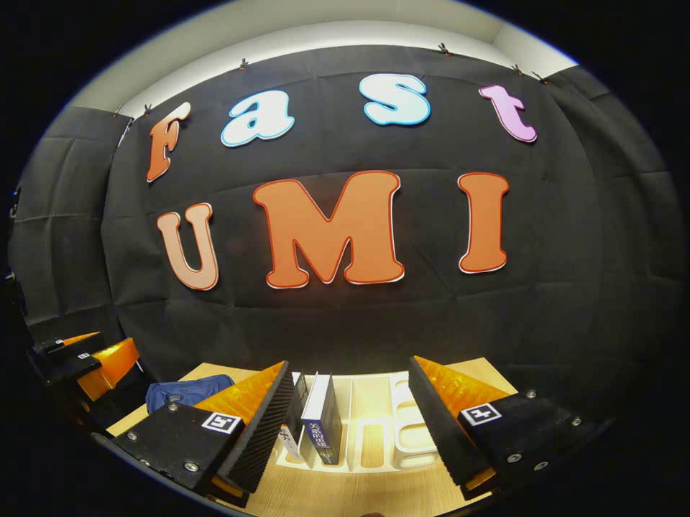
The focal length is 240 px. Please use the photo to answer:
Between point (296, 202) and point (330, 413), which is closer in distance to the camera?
point (330, 413)

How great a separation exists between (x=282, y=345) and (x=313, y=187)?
0.537 metres

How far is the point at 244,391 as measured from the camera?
0.313ft

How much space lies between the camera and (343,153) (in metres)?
0.526

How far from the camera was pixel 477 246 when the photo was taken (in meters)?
0.565

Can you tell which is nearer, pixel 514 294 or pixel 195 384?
pixel 195 384

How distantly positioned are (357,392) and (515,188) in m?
0.770

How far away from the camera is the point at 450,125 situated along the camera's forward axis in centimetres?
50.5

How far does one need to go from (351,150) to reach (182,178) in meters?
0.518

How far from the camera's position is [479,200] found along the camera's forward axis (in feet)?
1.769

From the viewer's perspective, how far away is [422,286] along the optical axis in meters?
0.592

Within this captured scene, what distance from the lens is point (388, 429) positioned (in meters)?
0.401

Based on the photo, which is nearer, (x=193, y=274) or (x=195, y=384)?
(x=195, y=384)

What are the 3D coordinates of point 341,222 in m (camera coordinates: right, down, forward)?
(-0.009, -0.098, 0.554)

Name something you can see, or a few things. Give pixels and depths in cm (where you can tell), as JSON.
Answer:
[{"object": "dark blue book", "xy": [323, 419], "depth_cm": 27.8}, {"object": "schoolbag", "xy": [185, 395], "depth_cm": 40.0}, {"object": "counter", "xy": [384, 487]}, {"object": "bookshelf", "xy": [408, 430], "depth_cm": 28.2}]

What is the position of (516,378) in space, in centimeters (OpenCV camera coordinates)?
(73.2, 56.9, 64.0)

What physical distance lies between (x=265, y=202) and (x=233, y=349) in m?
0.580

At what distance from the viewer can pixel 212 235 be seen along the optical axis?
0.580 m
